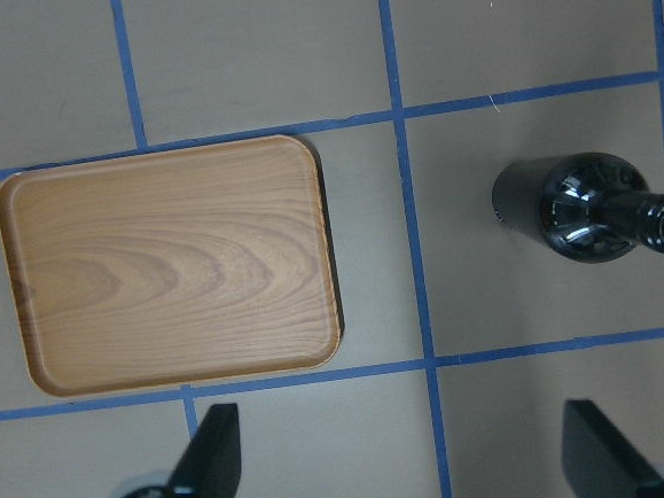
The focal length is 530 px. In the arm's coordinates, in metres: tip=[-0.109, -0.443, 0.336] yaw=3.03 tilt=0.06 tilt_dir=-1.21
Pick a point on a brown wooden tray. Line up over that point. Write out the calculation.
Brown wooden tray: pixel (168, 267)
Spot straight below the gripper: (382, 261)
Error right in the image ≈ -0.207 m
Error up in the image ≈ -0.002 m
Image right, in the arm's axes = (cos(yaw), sin(yaw)) = (cos(3.03), sin(3.03)) = (-0.994, 0.111)
Image up, in the arm's axes = (-sin(yaw), cos(yaw)) = (-0.111, -0.994)
Move = error right · image right + error up · image up = -0.207 · (-0.994, 0.111) + (-0.002) · (-0.111, -0.994) = (0.206, -0.021) m
New position = tip + move = (-0.109, -0.443) + (0.206, -0.021) = (0.097, -0.464) m
Length of the move = √(0.206² + (-0.021)²) = 0.207 m
Already lined up (within 0.02 m)? 0.207 ≥ 0.02, so no
